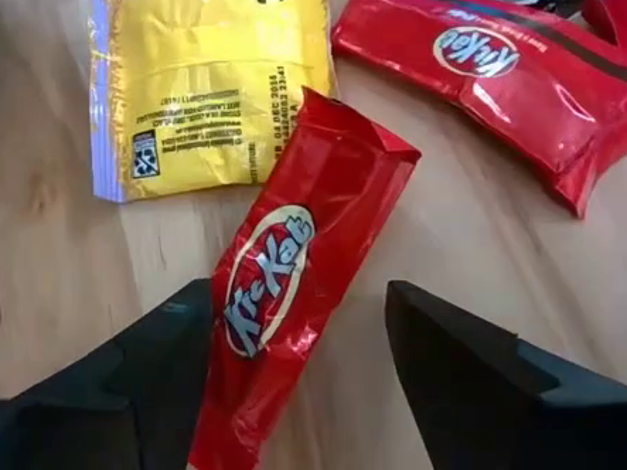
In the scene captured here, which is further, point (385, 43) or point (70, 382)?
point (385, 43)

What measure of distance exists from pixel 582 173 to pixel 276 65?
74mm

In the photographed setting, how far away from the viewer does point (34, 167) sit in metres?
0.118

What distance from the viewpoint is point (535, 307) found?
10.4 cm

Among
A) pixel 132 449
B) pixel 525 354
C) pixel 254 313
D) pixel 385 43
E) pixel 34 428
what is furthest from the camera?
pixel 385 43

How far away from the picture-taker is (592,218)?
108mm

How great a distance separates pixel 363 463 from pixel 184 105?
90 mm

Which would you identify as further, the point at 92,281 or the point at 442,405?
the point at 92,281

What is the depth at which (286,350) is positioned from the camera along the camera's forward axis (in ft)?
0.312

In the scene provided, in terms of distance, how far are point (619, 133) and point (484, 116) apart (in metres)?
0.029

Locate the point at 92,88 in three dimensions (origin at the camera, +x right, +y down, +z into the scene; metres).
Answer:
(-0.059, -0.039, 0.117)

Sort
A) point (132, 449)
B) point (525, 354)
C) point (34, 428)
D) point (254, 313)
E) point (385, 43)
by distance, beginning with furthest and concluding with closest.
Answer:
1. point (385, 43)
2. point (254, 313)
3. point (525, 354)
4. point (132, 449)
5. point (34, 428)

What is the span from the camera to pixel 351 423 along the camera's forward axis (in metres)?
0.099

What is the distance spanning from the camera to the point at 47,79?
126 mm

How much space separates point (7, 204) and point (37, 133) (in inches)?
0.84

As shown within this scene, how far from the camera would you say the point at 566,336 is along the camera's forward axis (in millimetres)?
102

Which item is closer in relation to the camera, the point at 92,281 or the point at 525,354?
the point at 525,354

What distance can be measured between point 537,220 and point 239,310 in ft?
0.228

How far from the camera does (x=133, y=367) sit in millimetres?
63

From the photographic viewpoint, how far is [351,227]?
0.321 ft

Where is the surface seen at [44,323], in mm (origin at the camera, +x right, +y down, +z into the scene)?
(-66, 22, 107)

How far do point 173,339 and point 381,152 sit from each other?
0.055 meters

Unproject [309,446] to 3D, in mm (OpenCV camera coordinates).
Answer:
(-1, 45, 98)
